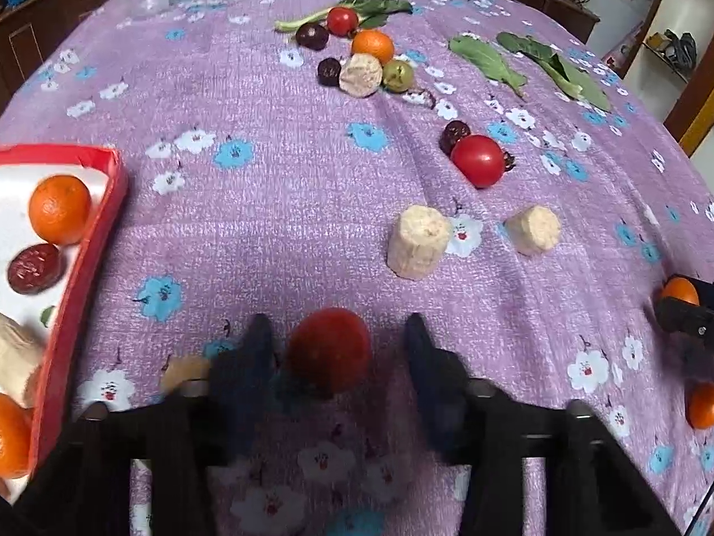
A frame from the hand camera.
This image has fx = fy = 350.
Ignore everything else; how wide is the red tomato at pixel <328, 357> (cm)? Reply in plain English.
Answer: From the image, the width of the red tomato at pixel <328, 357> is estimated at 3.0 centimetres.
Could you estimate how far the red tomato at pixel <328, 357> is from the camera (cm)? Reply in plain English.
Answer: Looking through the camera, the red tomato at pixel <328, 357> is about 11.2 centimetres away.
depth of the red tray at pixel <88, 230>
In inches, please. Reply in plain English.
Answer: From the lens, the red tray at pixel <88, 230> is about 4.8 inches away.
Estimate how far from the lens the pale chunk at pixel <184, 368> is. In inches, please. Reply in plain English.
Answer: Relative to the camera, the pale chunk at pixel <184, 368> sits at a depth of 4.2 inches.
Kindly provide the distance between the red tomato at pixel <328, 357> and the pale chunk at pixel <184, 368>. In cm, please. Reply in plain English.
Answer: The actual distance between the red tomato at pixel <328, 357> and the pale chunk at pixel <184, 368> is close to 5.1 centimetres.
